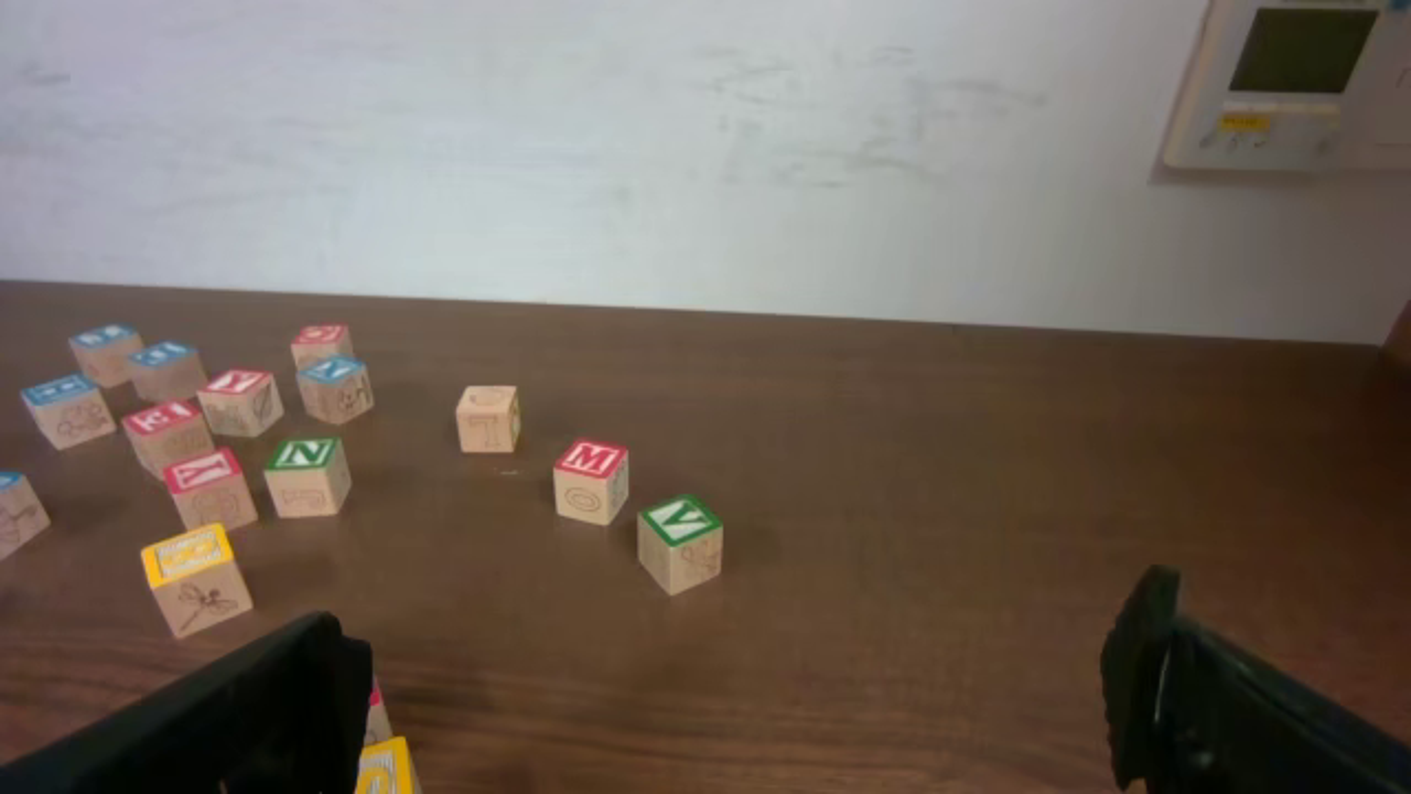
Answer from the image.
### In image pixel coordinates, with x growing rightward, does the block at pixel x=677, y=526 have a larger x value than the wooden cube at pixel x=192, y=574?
Yes

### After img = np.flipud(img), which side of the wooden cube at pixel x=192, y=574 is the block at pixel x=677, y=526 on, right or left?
Right

